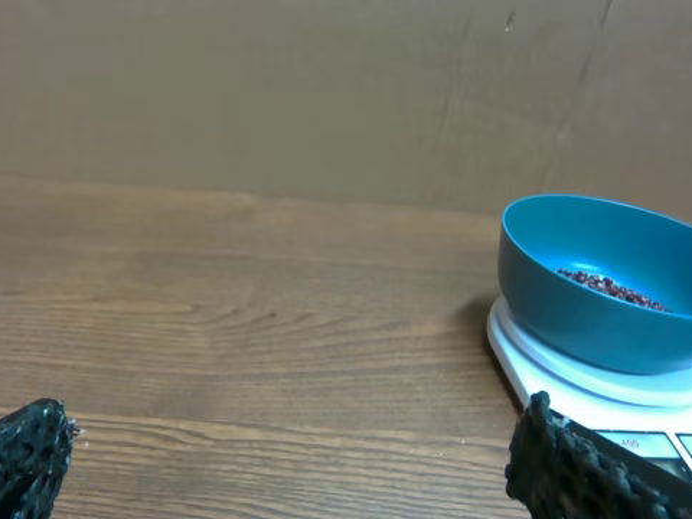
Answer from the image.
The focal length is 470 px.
The forward distance from the fingertips along the gripper's pointing direction to the blue bowl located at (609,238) is two hundred ninety millimetres.
For the fingertips to be even with the scale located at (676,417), the arm must advance one hundred fifty-two millimetres.
The side of the gripper that the scale is on is the right.
